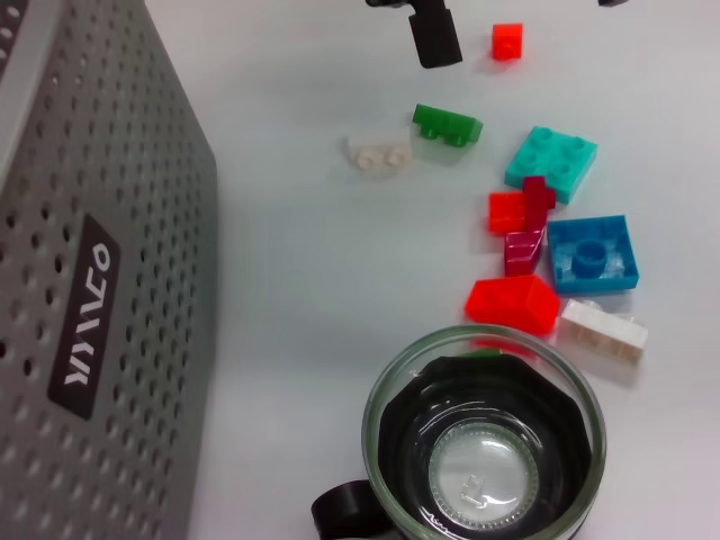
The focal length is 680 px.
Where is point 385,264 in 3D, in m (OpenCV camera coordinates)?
(0.015, -0.004, 0.310)

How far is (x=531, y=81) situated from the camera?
0.354 m

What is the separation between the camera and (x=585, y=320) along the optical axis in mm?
263

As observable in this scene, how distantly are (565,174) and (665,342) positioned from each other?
0.086 m

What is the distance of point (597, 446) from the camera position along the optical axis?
20.7 centimetres

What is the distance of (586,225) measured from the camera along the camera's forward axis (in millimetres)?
291

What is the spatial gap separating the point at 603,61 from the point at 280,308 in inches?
8.15

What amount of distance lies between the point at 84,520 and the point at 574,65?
304mm

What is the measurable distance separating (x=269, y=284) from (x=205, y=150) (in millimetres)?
73

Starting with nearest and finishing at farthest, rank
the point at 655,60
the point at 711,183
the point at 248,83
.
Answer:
the point at 711,183, the point at 655,60, the point at 248,83

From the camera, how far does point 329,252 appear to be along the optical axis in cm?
31.9

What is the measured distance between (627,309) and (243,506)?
0.169 meters

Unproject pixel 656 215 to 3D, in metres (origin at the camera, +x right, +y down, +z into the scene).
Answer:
(0.131, -0.025, 0.298)

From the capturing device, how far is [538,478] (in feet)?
0.784

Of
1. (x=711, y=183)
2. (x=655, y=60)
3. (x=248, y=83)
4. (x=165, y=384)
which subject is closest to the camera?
(x=165, y=384)

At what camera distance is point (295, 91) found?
0.383 meters

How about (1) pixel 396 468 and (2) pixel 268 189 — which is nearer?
(1) pixel 396 468

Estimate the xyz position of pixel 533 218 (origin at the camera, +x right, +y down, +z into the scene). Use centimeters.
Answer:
(7.7, -2.4, 29.3)

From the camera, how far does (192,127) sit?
12.42 inches

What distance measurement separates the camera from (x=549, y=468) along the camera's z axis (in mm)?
238

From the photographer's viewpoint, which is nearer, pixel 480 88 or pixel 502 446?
pixel 502 446

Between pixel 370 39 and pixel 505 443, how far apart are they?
24.9 centimetres

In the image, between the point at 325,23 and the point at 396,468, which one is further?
the point at 325,23
